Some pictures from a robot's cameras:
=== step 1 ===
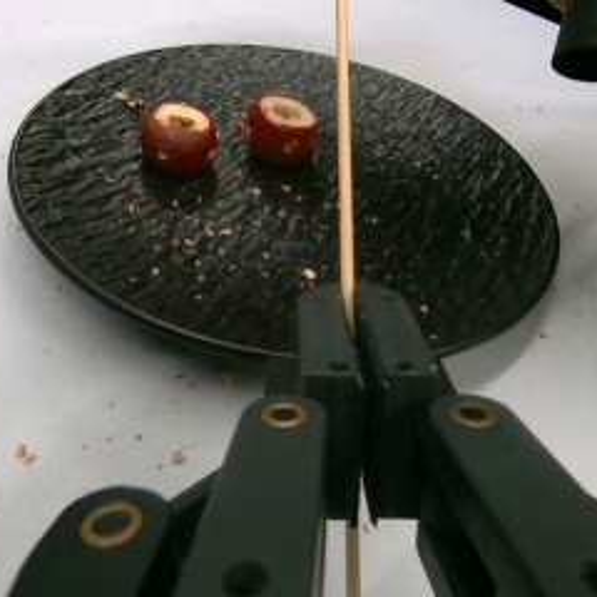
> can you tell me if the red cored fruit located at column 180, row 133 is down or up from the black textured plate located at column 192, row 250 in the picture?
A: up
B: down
A: up
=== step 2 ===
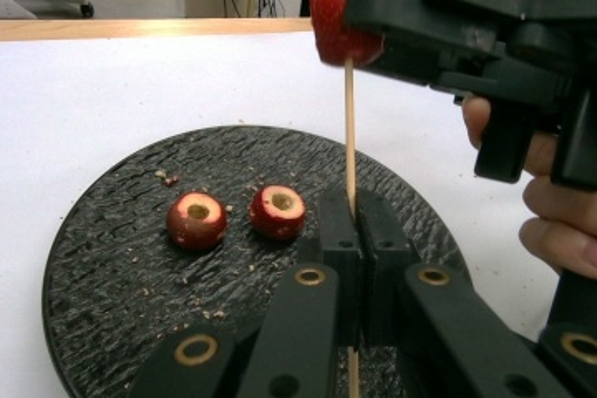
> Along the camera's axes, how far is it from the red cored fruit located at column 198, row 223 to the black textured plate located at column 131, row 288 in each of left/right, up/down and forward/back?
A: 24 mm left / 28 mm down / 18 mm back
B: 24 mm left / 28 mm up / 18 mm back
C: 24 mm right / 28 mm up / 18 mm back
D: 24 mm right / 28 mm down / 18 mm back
A: 24 mm left / 28 mm down / 18 mm back
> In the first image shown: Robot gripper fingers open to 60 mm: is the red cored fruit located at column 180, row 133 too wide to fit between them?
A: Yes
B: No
B: No
